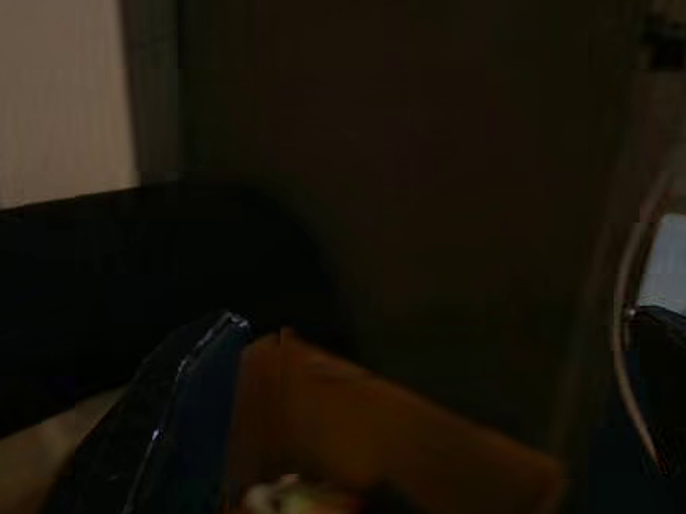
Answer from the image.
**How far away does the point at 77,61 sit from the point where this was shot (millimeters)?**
610

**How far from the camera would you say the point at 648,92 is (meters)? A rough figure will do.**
0.62

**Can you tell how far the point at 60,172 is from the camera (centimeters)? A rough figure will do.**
64

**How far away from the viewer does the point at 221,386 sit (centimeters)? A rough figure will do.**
10

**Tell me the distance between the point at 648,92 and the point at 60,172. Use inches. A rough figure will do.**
23

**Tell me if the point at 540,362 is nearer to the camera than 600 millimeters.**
no

